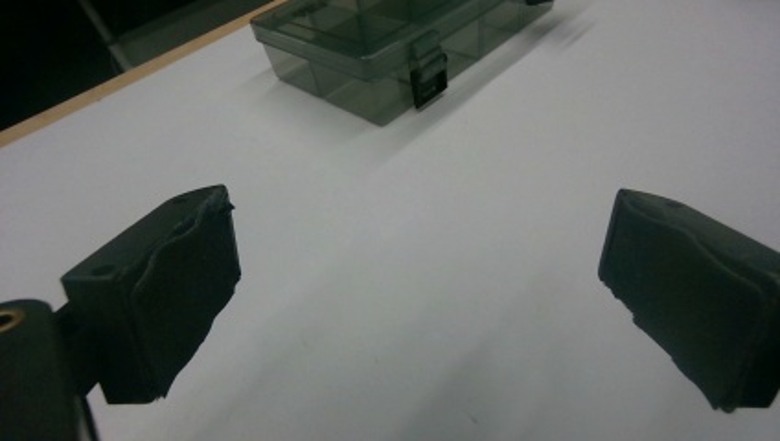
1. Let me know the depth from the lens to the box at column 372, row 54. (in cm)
21.6 centimeters
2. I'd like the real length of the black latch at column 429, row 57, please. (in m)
0.039 meters
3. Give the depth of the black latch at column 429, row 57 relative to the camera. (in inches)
9.2 inches
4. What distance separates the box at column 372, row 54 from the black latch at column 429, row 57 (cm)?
3.8 centimeters
